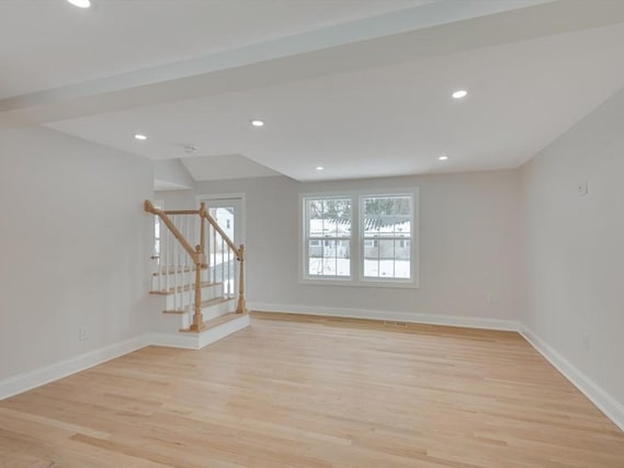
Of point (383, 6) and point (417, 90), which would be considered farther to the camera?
point (417, 90)

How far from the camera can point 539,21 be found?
1.27 m

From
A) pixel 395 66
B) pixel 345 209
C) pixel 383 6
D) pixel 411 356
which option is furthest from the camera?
pixel 345 209

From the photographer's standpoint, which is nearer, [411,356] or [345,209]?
[411,356]

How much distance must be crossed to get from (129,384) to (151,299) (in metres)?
1.41

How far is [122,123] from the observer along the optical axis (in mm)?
2904

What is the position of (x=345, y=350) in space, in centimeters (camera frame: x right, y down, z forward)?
(41, 137, 374)

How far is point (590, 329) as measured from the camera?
8.31ft

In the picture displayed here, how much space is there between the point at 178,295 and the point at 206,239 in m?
1.63

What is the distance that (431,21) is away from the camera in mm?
1338

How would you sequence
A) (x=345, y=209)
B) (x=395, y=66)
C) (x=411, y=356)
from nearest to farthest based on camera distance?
(x=395, y=66)
(x=411, y=356)
(x=345, y=209)

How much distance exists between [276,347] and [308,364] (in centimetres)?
65

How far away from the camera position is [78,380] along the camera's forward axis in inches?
119

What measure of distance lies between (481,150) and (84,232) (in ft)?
14.4

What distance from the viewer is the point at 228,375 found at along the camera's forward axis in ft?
10.1

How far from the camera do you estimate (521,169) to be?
4.37 meters

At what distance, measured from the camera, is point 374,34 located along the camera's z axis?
4.67 ft

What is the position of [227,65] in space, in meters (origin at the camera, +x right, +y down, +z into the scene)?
(-0.45, -0.90, 1.72)

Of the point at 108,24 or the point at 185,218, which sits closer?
the point at 108,24

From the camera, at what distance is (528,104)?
7.69 feet

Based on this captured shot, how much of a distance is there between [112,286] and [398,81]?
364cm

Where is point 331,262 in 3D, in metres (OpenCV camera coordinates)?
(0.35, 0.50, 5.56)

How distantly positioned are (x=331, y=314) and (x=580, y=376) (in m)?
3.43
